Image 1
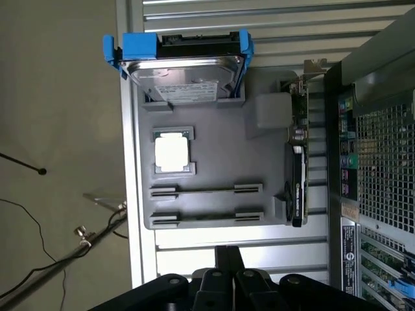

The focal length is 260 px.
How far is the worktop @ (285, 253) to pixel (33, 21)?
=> 1.550 m
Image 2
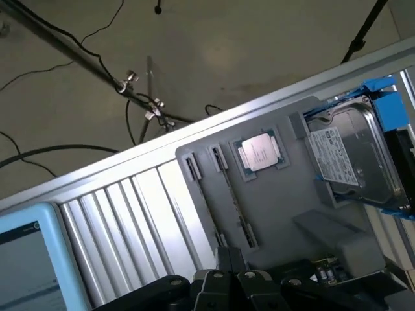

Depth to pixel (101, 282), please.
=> 0.355 m
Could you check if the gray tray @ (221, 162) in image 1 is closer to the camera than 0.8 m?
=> Yes
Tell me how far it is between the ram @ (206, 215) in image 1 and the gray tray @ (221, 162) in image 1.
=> 0.074 m
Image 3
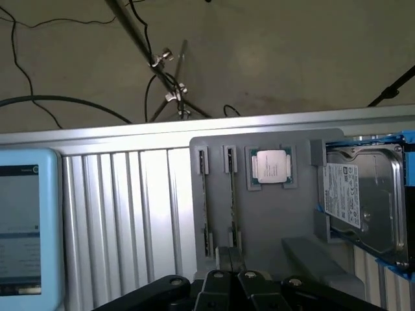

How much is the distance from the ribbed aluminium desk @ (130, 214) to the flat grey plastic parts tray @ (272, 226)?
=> 0.196 m
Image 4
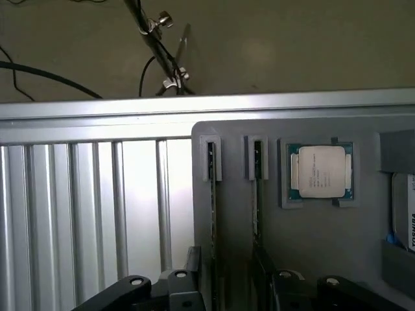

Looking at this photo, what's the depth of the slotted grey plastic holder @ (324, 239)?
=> 0.218 m
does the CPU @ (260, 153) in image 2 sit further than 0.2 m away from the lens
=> Yes
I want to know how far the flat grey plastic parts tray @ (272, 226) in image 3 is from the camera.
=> 0.342 m
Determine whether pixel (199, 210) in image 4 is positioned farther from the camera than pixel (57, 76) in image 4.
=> No
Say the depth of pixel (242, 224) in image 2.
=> 0.331 m
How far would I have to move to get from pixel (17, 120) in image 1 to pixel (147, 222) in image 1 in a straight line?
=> 1.280 m
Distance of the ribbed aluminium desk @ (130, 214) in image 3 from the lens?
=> 0.355 m
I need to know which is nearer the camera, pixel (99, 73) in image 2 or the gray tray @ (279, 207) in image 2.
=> The gray tray @ (279, 207) in image 2
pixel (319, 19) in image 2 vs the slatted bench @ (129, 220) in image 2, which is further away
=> Pixel (319, 19) in image 2
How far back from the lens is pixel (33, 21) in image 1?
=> 1.250 m
